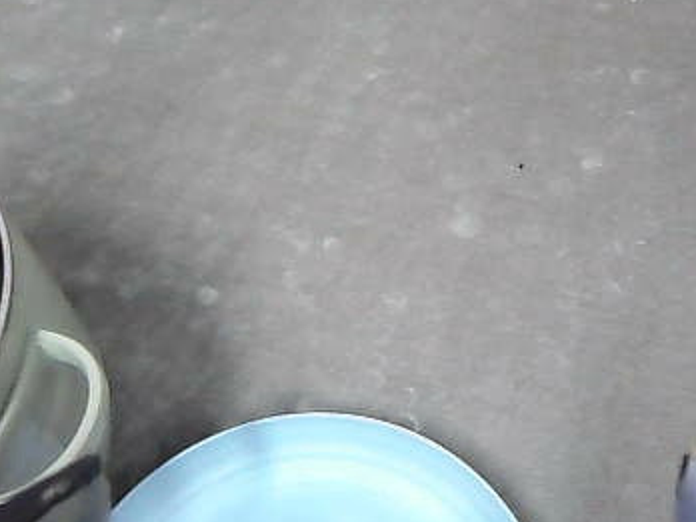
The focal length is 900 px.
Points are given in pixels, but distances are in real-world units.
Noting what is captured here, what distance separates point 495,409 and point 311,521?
0.102 m

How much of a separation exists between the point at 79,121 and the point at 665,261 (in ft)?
1.179

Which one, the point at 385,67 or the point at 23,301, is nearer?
the point at 23,301

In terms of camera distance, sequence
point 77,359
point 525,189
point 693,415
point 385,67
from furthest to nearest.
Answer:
point 385,67 > point 525,189 > point 693,415 > point 77,359

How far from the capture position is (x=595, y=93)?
21.87 inches

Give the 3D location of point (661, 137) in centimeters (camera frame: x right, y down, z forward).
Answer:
(18.5, -7.3, 52.9)

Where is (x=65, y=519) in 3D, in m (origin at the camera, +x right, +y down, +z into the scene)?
(-0.035, 0.032, 0.111)

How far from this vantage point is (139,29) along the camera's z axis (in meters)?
0.627

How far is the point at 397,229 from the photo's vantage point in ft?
1.644

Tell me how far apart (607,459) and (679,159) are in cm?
20.0

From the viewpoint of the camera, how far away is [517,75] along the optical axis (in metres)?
0.571

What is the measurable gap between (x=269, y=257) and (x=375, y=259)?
58 mm

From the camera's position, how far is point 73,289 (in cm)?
49.0

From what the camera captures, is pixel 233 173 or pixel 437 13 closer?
pixel 233 173

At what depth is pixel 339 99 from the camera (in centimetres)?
57.0

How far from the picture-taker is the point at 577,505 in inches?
15.50

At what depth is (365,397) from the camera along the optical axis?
17.17 inches
